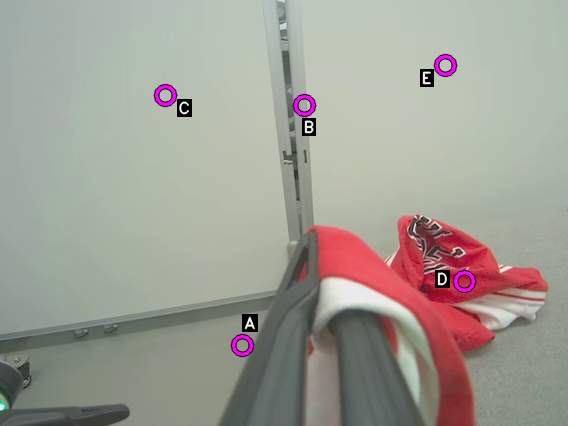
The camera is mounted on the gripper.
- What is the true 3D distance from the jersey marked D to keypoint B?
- 58.9 cm
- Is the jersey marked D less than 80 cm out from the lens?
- yes
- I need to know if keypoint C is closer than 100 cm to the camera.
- yes
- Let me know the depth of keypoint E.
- 77.2 cm
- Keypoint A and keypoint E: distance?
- 91.8 cm
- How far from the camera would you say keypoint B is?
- 78.7 cm
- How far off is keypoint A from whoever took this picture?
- 86.0 cm
